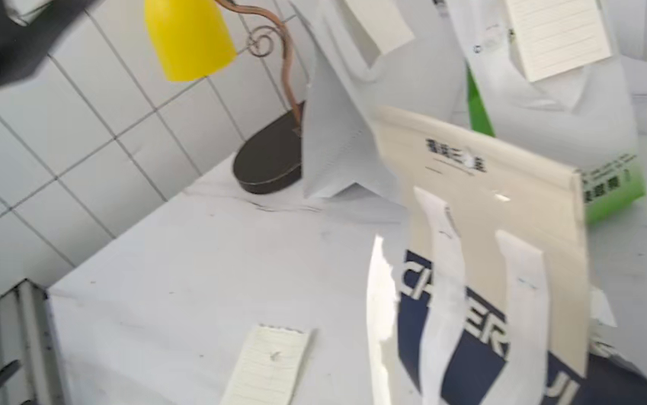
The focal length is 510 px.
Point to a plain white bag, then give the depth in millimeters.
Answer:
[362, 55], 471 millimeters

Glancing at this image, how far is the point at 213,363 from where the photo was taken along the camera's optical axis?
52.1 centimetres

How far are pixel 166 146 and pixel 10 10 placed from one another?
54.9 centimetres

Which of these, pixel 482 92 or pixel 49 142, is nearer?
pixel 482 92

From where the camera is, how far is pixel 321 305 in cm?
51.0

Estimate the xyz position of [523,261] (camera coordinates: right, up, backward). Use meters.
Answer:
(0.084, -0.023, -0.204)

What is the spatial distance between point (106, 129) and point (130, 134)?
0.098 ft

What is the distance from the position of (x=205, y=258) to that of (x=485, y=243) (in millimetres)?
451

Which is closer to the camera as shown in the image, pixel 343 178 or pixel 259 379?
pixel 259 379

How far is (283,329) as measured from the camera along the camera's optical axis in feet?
1.663

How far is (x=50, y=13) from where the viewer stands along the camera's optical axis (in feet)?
0.633

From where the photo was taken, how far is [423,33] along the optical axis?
0.551 metres

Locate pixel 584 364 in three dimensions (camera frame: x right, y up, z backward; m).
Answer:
(0.105, -0.060, -0.196)

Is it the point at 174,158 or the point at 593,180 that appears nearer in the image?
the point at 593,180

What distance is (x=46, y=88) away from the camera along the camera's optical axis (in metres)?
0.647

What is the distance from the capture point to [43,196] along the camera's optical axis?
0.698 metres

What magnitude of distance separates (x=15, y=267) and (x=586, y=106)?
700 mm

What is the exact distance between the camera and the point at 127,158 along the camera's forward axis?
731 millimetres
